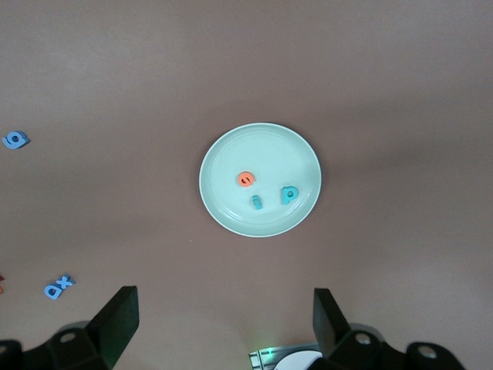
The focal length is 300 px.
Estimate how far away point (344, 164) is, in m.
0.50
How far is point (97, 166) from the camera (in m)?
0.50
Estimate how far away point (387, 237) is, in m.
0.55
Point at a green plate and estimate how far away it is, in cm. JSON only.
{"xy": [261, 151], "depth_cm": 48.7}
